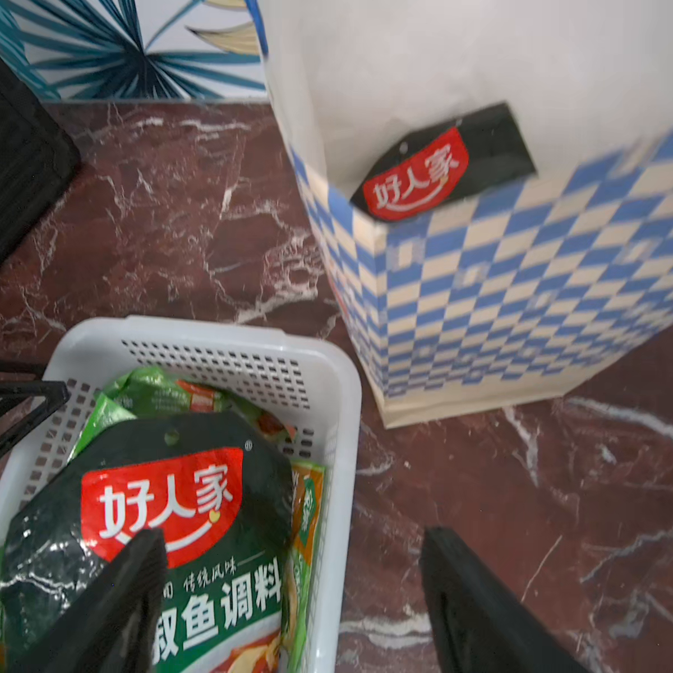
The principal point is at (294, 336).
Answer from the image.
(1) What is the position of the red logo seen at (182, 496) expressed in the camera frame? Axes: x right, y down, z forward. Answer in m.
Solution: (-0.066, 0.095, 0.232)
